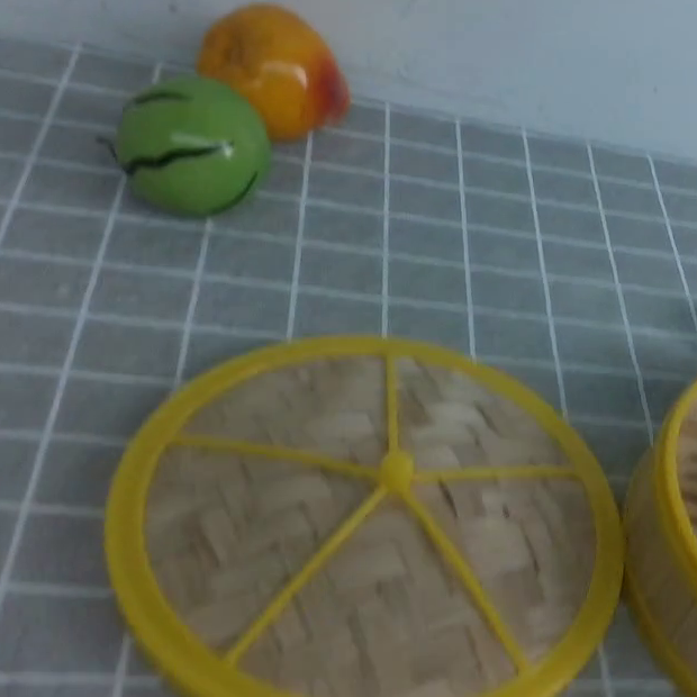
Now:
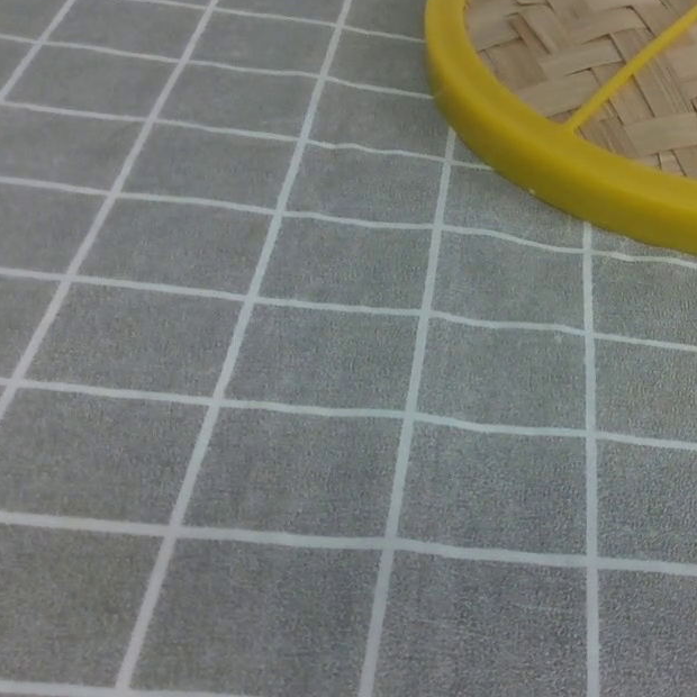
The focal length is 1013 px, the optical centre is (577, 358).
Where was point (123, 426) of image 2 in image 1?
out of view
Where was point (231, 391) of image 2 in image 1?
out of view
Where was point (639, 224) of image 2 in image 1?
out of view
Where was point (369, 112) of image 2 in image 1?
[46, 628]
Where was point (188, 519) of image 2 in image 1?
out of view
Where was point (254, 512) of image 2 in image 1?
out of view
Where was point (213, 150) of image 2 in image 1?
out of view
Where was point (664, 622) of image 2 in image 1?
out of view
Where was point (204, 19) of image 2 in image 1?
out of view
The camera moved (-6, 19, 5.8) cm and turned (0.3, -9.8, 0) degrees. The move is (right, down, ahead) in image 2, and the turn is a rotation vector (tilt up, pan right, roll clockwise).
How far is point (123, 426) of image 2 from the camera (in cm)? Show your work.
Match in image 1: out of view, so can't triangulate
Estimated depth ≈ 24.8 cm
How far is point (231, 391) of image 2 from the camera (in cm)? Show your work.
Match in image 1: out of view, so can't triangulate
Estimated depth ≈ 26.1 cm
